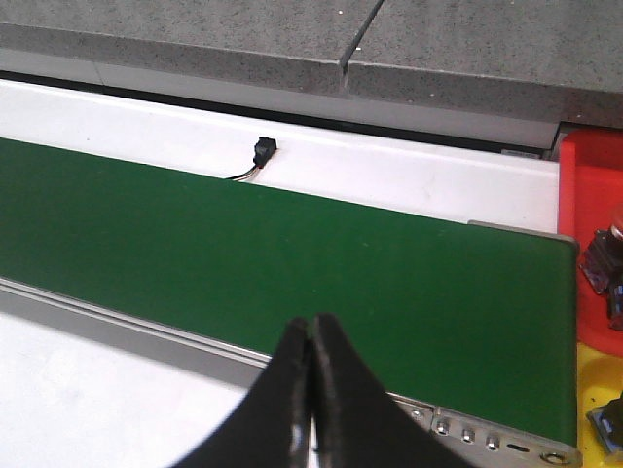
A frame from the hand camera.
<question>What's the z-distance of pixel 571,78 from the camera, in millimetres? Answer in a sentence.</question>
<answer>Pixel 571,78 lies at roughly 448 millimetres from the camera.</answer>
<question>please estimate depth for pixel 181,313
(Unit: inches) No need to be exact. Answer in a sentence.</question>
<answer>From where the picture was taken, pixel 181,313 is about 14 inches away.</answer>
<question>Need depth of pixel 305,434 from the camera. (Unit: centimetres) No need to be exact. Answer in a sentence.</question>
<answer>Pixel 305,434 appears at a camera distance of 7 centimetres.</answer>
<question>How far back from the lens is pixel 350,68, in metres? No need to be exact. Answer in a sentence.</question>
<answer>Relative to the camera, pixel 350,68 sits at a depth of 0.51 metres.</answer>
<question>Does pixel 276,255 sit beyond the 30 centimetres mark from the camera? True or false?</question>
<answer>True</answer>
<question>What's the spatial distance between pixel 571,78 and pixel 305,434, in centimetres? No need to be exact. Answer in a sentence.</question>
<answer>The real-world distance between pixel 571,78 and pixel 305,434 is approximately 48 centimetres.</answer>
